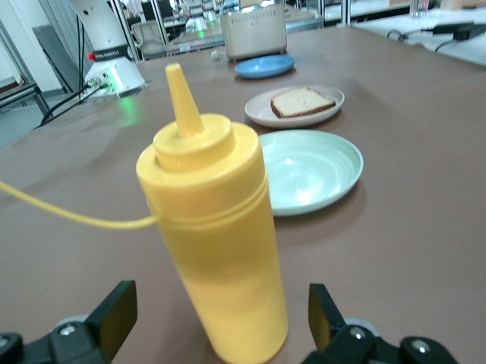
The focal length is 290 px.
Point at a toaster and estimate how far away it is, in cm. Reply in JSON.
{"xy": [254, 29], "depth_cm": 111.7}
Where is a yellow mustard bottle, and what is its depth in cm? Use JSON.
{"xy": [201, 174], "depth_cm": 12.2}
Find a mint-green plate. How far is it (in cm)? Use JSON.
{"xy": [314, 166], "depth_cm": 40.7}
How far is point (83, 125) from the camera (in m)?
0.797
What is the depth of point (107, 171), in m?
0.528
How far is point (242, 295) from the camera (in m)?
0.158
